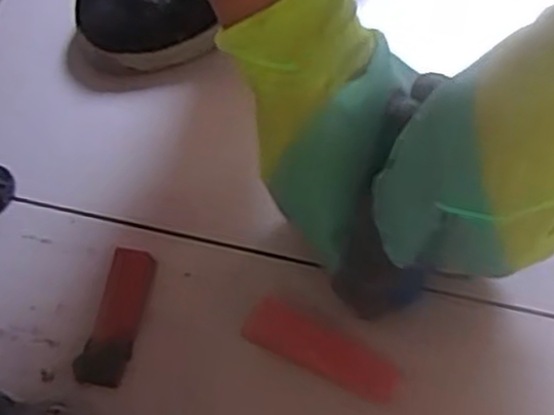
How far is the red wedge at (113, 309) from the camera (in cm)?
38.6
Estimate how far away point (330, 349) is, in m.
0.371
